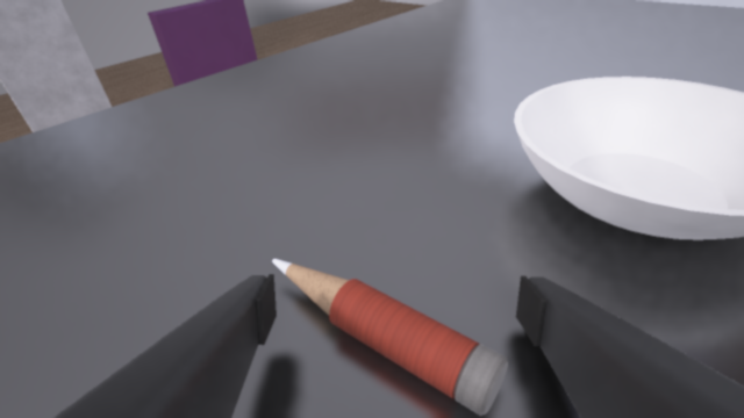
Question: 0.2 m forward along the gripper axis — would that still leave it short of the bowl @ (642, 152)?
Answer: No

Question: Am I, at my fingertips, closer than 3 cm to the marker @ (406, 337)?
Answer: Yes

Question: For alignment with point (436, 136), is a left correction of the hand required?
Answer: No

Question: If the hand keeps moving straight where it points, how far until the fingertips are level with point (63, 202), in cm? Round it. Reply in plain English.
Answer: For the fingertips to be even with point (63, 202), the arm must advance 10 cm.

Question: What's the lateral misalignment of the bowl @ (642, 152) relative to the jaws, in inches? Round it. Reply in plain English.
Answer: The horizontal offset in the image from the tool tip to the bowl @ (642, 152) is 5 in right.

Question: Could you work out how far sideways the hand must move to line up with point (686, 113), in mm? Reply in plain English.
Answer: Taken left-right from the claw, point (686, 113) is located 156 mm right.

